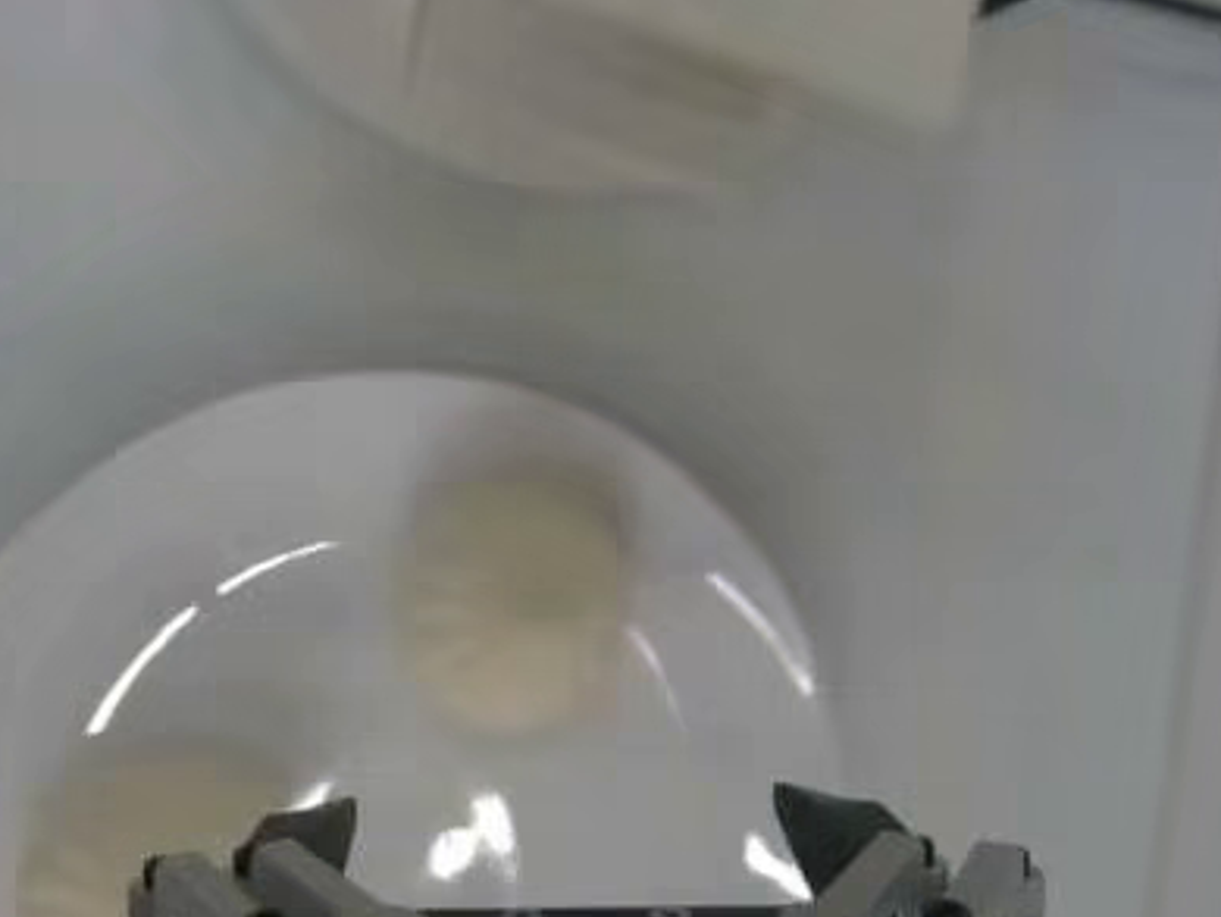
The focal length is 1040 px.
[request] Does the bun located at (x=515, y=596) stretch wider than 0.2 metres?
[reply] Nope.
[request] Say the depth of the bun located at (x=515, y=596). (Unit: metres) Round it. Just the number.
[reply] 0.36
